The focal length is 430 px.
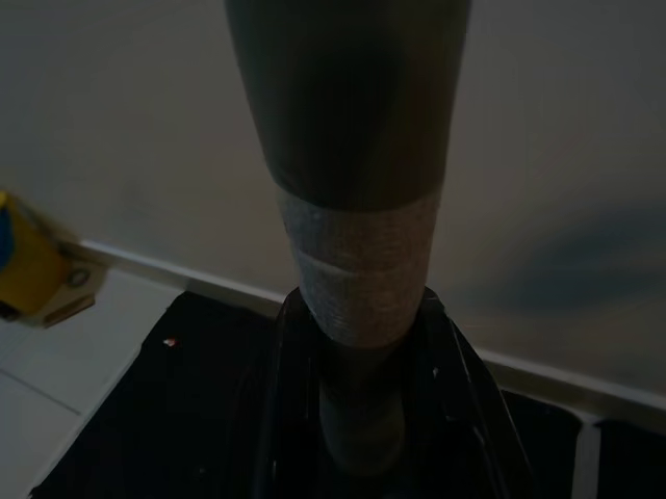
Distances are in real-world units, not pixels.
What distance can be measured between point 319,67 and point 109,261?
1.128 m

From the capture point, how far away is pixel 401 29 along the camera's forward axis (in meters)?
0.067

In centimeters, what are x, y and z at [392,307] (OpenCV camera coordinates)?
(0.9, 0.9, 6.8)

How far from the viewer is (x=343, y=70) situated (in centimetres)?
7.0

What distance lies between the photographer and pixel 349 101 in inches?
2.83

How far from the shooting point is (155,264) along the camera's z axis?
0.940 metres

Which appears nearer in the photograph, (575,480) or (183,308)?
(575,480)

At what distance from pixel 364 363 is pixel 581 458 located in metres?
0.687

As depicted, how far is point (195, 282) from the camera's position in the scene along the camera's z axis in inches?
35.94

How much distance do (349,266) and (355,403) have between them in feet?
0.122

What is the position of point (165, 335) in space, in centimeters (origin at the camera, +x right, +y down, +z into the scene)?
(-36.1, 18.5, 90.6)

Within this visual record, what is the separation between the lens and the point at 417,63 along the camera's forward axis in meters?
0.070

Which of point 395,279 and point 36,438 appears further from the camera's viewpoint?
point 36,438

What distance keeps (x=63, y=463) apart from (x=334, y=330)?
96.1cm

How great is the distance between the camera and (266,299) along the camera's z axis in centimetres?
82.3

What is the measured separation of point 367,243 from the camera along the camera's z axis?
0.062 m

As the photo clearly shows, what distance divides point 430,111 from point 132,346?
976 mm

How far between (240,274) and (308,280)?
761 mm

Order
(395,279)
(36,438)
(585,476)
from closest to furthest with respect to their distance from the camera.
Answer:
(395,279) < (585,476) < (36,438)

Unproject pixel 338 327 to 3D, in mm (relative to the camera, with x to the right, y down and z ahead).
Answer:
(0, 13, 71)

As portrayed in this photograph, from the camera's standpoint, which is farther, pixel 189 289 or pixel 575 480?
pixel 189 289

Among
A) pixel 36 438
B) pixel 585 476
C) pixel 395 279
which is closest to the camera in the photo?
pixel 395 279

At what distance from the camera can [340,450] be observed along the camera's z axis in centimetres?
9.9
